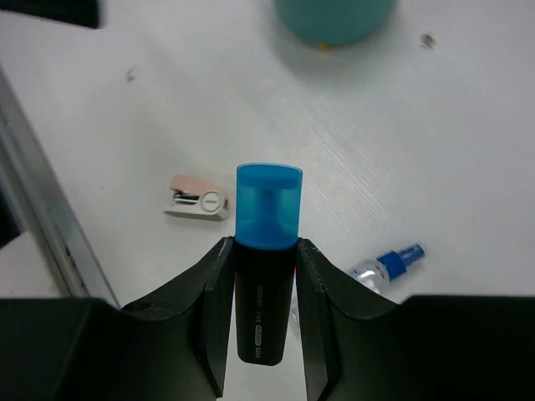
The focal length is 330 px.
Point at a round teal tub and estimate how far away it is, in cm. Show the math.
Location: (333, 22)
Edges: (283, 22), (384, 22)
Size in pixels = 384 - 283 = 101 px
Real size ≈ 10.9 cm
Distance from the camera = focal length · real size / size in pixels = 330 · 10.9 / 101 = 35.6 cm
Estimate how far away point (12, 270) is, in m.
0.357
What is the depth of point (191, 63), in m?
0.404
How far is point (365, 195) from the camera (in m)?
0.326
